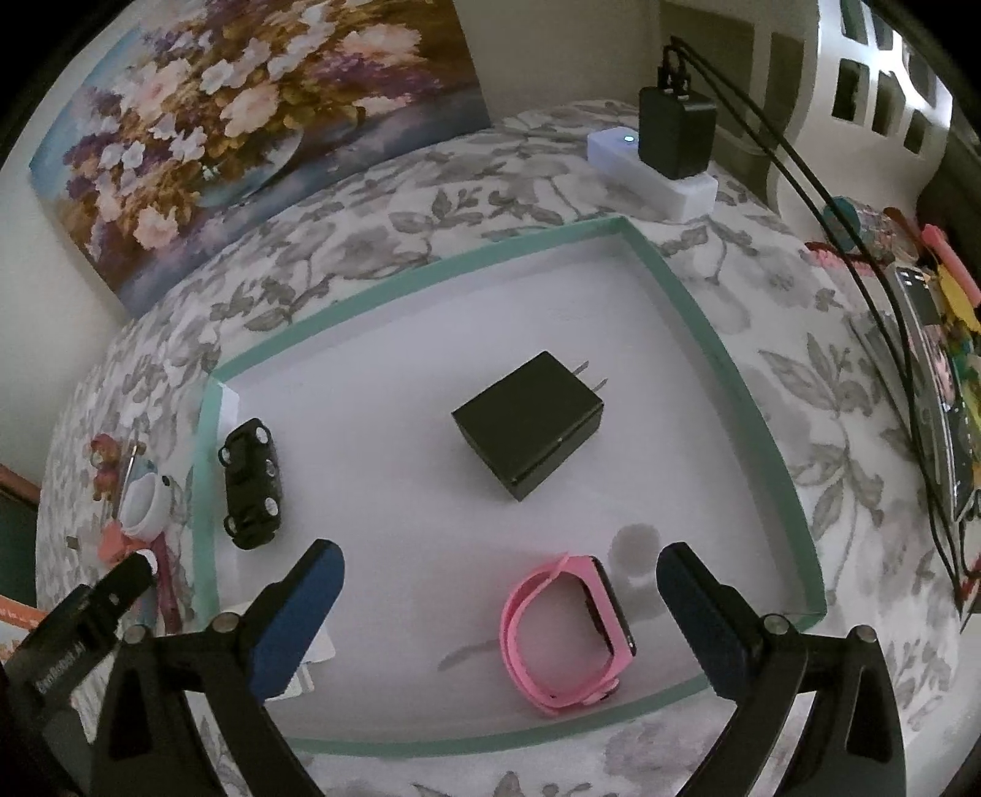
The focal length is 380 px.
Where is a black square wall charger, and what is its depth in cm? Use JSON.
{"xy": [539, 413], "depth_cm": 15.0}
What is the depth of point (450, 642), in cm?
14.7
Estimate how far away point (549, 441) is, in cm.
14.5
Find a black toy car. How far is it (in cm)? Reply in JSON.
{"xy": [253, 488], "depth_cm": 16.8}
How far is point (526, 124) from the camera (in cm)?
32.0
